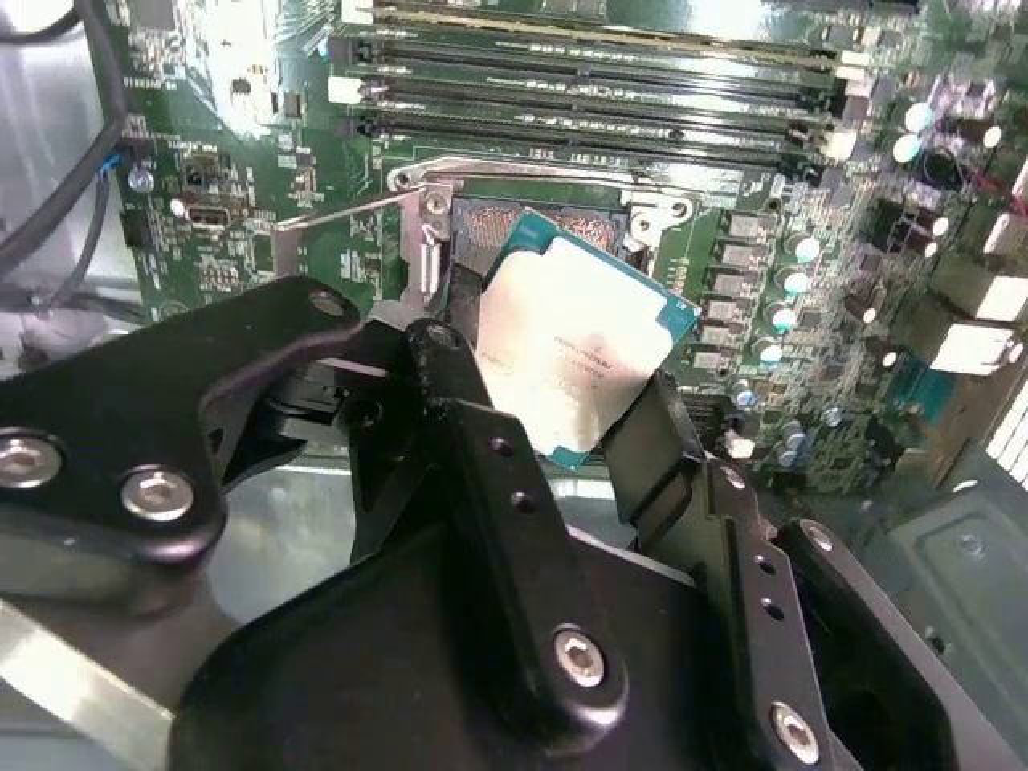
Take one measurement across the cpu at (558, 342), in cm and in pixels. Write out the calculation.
Real size ≈ 4.3 cm
Edge pixels: (480, 295), (639, 392)
Size in the image = sqrt((639 - 480)^2 + (392 - 295)^2) = 186 px
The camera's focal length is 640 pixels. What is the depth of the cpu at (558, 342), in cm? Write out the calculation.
Distance from the camera = focal length * real size / size in the image = 640 * 4.3 / 186 = 14.8 cm
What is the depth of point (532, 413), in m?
0.148
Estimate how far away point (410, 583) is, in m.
0.070
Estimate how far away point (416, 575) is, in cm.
7.1
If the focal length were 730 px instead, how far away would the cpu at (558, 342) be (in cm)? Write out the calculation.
Distance from the camera = focal length * real size / size in the image = 730 * 4.3 / 186 = 16.9 cm
